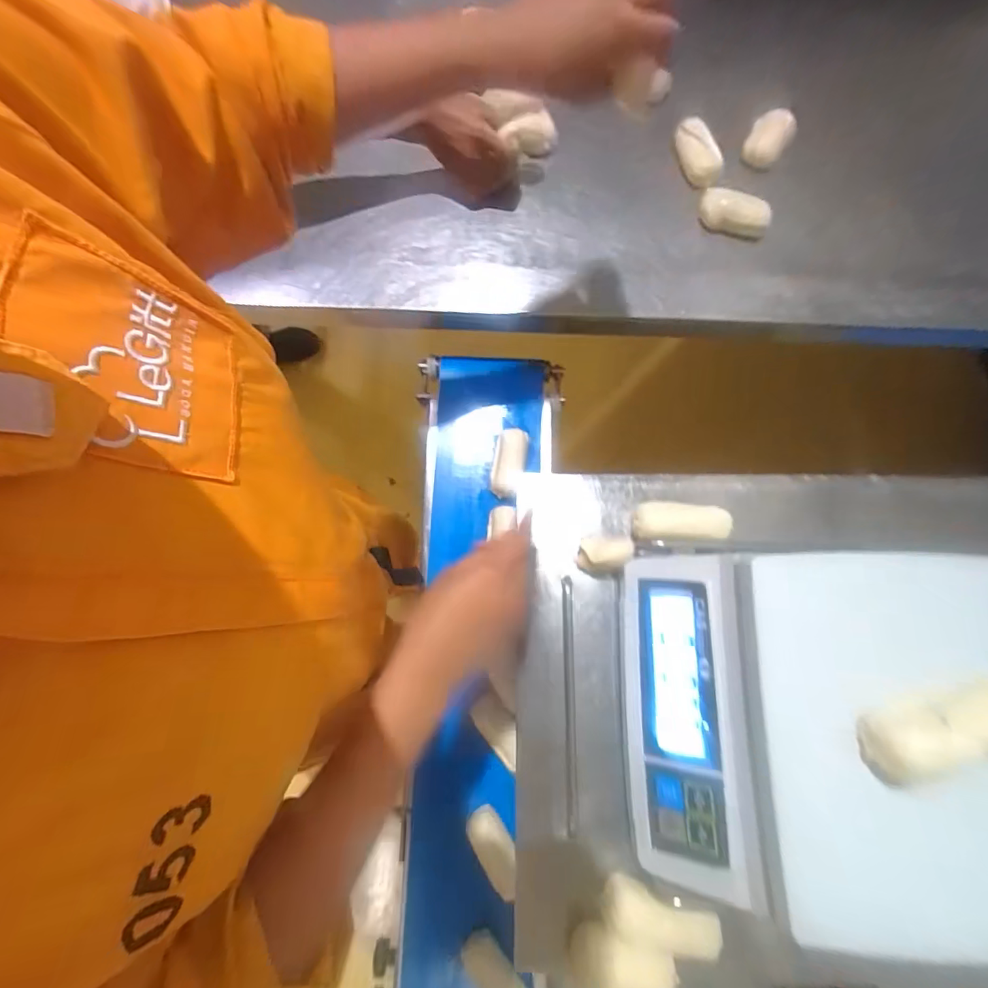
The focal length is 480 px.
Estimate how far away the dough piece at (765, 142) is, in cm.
65.2
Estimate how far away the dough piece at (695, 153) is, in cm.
62.2
